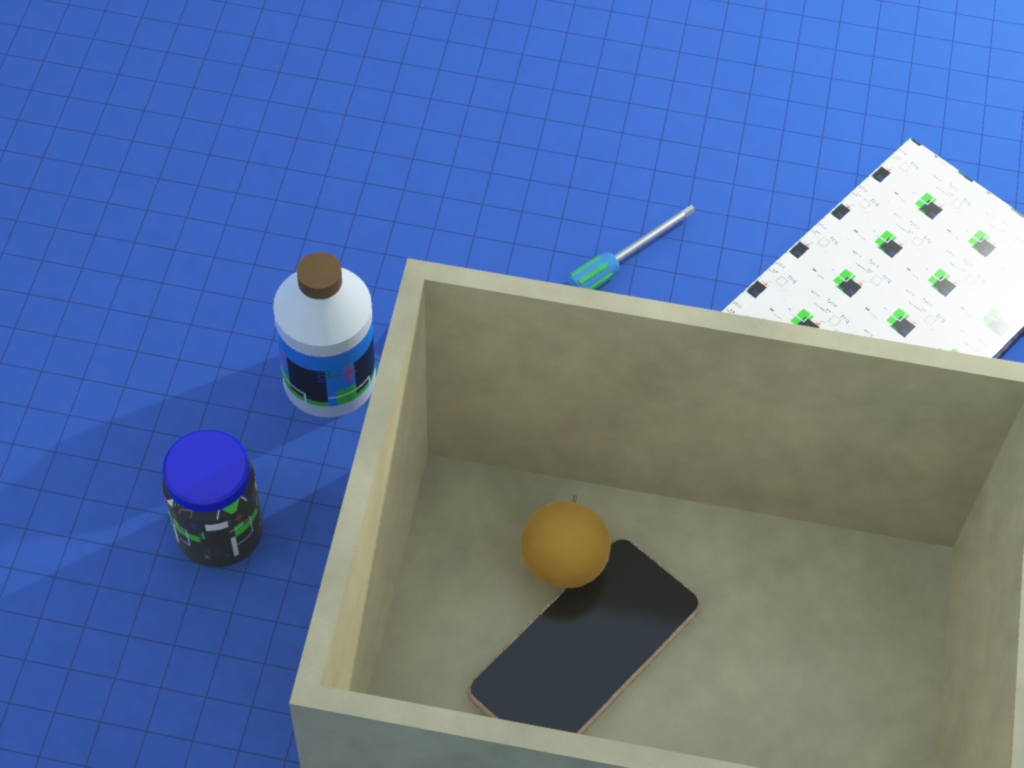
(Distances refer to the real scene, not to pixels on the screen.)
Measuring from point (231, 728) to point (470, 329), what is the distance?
12.04 inches

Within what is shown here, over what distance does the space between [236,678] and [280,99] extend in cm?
49.6

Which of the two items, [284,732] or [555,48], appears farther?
[555,48]

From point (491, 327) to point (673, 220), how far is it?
302mm

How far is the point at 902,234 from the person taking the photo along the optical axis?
1.482m

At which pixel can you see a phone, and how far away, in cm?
[587,645], 130.1 cm

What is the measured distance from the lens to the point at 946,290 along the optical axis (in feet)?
4.776

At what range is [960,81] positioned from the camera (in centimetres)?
158.4

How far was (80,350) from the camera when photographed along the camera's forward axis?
142.5 centimetres

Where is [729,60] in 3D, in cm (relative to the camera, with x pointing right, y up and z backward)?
(17.7, 26.3, -158.8)

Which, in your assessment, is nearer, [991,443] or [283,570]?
[991,443]

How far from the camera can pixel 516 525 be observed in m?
1.356

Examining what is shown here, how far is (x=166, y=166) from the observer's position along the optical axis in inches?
59.66

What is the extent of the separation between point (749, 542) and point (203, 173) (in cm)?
51.3

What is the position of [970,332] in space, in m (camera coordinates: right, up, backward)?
(0.338, 0.038, -1.437)

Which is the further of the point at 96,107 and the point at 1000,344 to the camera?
the point at 96,107

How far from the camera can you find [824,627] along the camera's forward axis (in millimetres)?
1321

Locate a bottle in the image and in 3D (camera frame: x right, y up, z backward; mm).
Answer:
(325, 337), at (-126, 31, -1318)

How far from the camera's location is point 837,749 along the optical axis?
127.6cm
